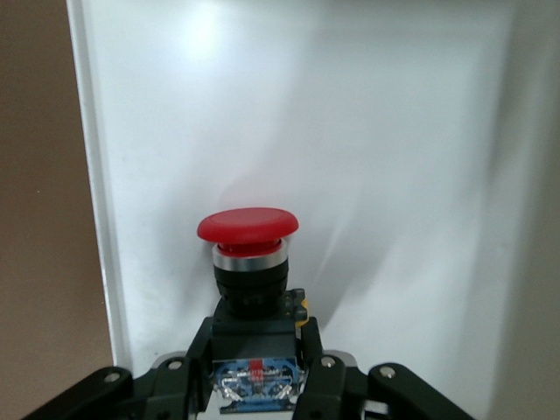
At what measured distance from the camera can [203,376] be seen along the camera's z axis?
0.417 ft

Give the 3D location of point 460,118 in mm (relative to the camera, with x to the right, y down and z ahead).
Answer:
(94, -49, 177)

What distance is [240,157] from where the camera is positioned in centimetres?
17.6

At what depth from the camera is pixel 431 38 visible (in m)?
0.167

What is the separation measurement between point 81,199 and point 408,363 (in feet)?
0.728

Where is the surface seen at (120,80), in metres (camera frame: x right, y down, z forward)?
(-0.079, -0.064, 0.165)

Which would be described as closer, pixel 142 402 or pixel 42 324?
pixel 142 402

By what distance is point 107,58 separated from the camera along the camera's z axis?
0.532 ft

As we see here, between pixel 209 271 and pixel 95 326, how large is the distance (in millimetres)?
89

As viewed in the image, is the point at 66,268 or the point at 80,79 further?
the point at 66,268

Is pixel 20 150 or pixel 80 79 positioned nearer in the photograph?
pixel 80 79

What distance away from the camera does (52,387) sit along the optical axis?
0.730ft

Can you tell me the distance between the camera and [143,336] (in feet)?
0.654

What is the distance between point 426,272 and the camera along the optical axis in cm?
19.9

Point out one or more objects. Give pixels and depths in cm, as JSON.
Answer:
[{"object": "open drawer", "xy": [367, 131], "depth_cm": 17.7}, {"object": "red button", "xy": [248, 227], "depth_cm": 14.3}]

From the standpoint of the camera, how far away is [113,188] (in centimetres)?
17.8

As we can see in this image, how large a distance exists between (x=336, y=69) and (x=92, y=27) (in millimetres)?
119

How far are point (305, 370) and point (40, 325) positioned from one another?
0.181 metres
